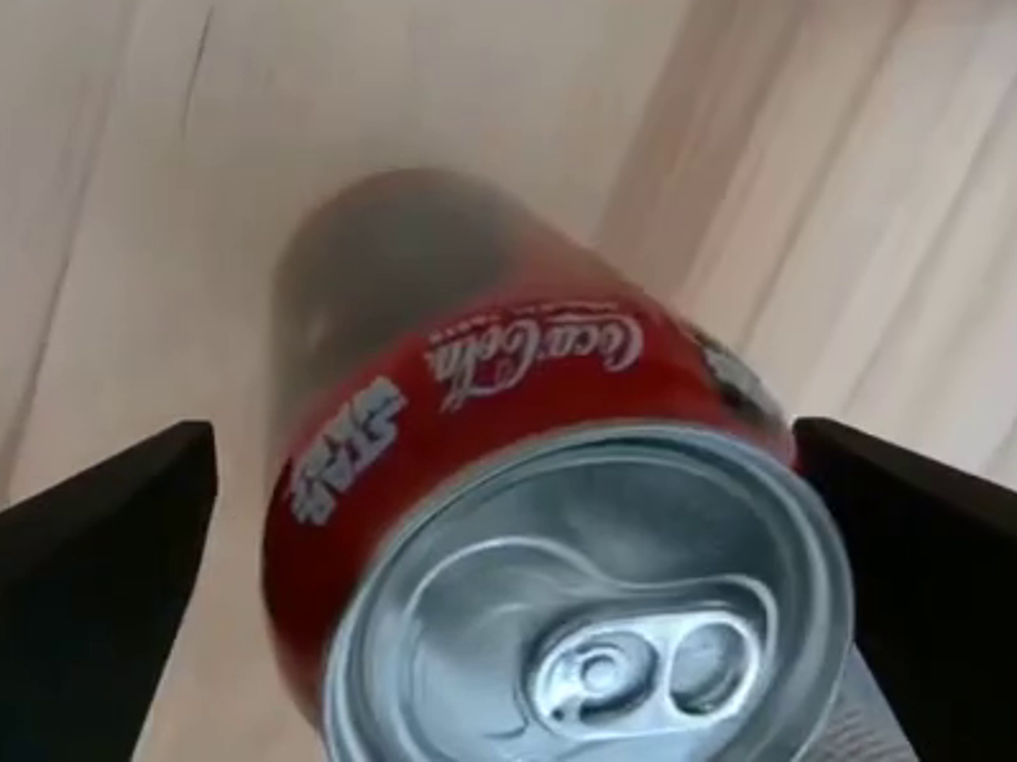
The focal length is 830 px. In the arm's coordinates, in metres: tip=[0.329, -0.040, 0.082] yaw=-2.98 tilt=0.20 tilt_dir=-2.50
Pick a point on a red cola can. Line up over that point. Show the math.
Red cola can: pixel (568, 558)
Spot straight below the gripper: (516, 446)
Error right in the picture ≈ -0.002 m
Error up in the picture ≈ -0.001 m
Picture right, in the arm's axes = (cos(yaw), sin(yaw)) = (cos(-2.98), sin(-2.98)) = (-0.987, -0.161)
Picture up, in the arm's axes = (-sin(yaw), cos(yaw)) = (0.161, -0.987)
Move = error right * picture right + error up * picture up = -0.002 * (-0.987, -0.161) + (-0.001) * (0.161, -0.987) = (0.002, 0.001) m
Target = tip + move = (0.329, -0.040) + (0.002, 0.001) = (0.331, -0.039) m
Length of the move = sqrt(0.002^2 + 0.001^2) = 0.002 m
Lined up before the move (within 0.02 m)? 0.002 < 0.02, so yes
